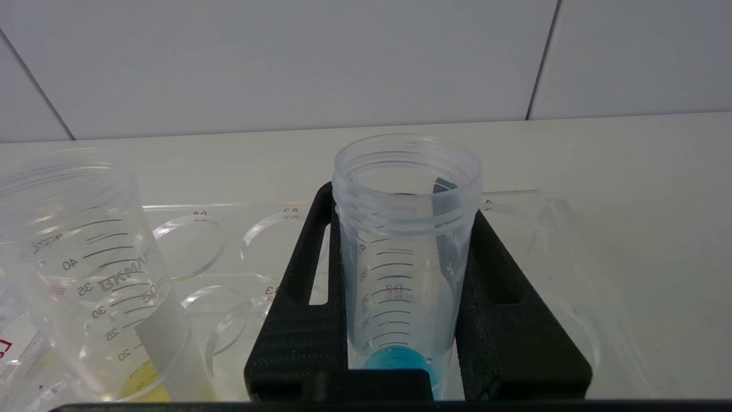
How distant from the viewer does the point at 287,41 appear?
1.103 ft

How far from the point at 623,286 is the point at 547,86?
0.210 metres

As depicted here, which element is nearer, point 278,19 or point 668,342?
point 668,342

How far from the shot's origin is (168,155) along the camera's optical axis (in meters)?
0.378

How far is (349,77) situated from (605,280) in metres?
0.274

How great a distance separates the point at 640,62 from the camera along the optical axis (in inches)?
13.58

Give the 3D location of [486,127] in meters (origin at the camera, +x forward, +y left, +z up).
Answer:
(0.382, -0.129, 0.078)

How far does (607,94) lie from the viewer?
36.9 cm

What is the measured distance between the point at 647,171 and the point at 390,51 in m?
0.252

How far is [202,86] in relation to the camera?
368mm

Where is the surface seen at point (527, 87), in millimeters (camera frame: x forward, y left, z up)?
(367, -165, 115)

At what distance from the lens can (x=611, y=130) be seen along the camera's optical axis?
365mm

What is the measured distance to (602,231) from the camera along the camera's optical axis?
0.913ft

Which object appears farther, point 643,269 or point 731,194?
point 731,194

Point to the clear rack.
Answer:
(229, 258)

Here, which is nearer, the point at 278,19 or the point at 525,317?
the point at 525,317

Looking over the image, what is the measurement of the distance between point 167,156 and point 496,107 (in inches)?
13.53

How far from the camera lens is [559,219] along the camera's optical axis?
11.36 inches
